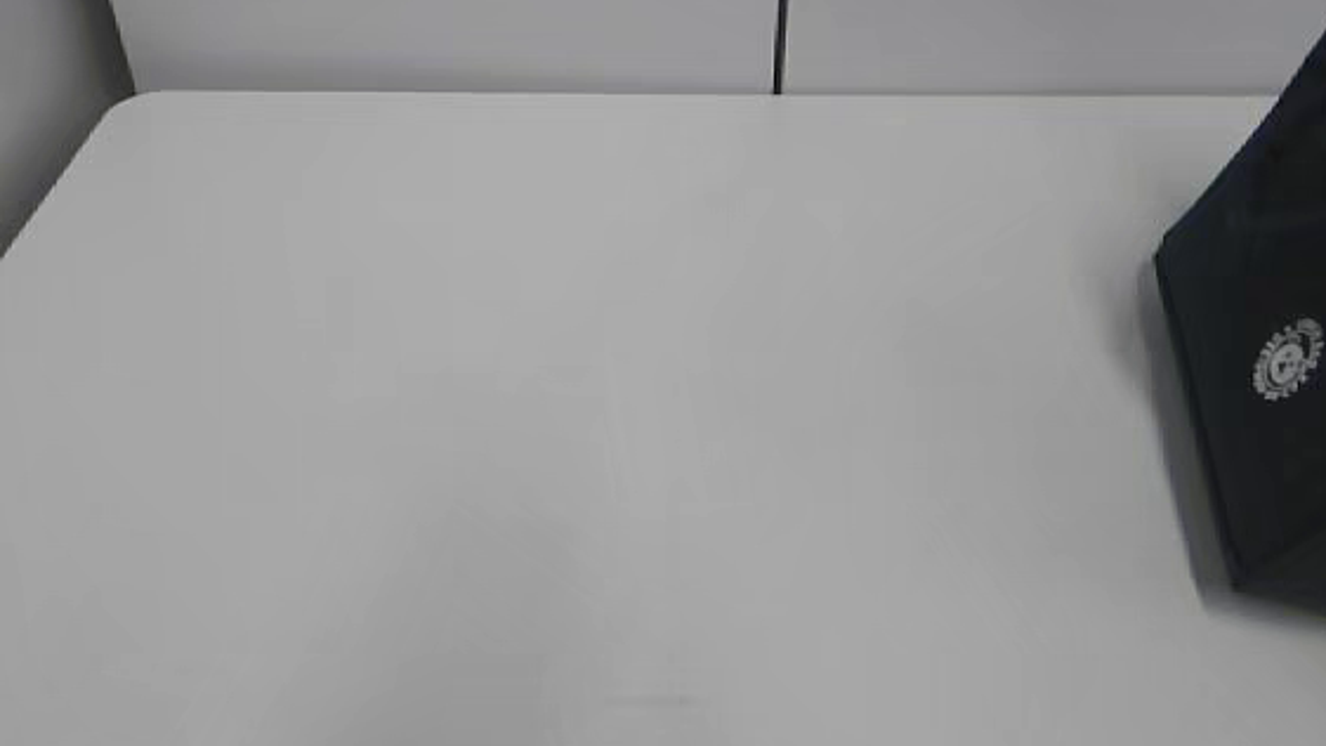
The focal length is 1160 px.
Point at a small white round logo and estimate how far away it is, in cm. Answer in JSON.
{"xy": [1287, 360], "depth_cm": 40.5}
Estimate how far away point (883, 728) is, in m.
0.382
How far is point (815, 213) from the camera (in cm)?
56.5
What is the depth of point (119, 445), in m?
0.463
